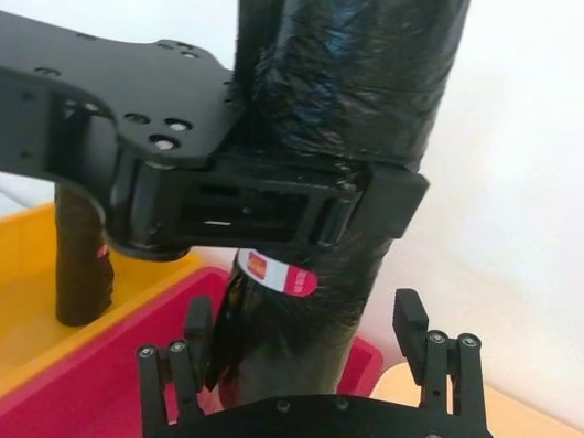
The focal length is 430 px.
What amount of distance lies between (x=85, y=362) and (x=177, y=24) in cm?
30.0

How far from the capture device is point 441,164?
0.33 meters

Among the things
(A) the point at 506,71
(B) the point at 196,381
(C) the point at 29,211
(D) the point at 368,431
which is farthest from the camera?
(C) the point at 29,211

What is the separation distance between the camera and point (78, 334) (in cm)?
29.6

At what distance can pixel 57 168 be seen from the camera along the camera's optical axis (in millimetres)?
123

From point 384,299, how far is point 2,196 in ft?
1.55

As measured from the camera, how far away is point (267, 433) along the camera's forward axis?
9.3 cm

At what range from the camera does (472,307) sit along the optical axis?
1.149ft

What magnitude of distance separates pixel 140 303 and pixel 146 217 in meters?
0.26

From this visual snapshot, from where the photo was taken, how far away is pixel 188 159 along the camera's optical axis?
0.10m

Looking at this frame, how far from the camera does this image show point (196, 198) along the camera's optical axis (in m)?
0.11

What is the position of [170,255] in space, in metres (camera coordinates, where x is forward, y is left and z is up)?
(0.105, 0.030, -0.009)

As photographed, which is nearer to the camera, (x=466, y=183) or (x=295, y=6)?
(x=295, y=6)

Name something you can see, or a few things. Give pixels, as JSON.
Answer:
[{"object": "red-and-white label", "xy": [282, 273]}]

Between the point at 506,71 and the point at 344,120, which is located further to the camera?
the point at 506,71

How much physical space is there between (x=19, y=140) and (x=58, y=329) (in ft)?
1.06

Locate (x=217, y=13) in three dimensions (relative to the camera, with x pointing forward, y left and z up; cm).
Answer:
(37.7, 6.6, 18.2)

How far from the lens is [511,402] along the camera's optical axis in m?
0.34
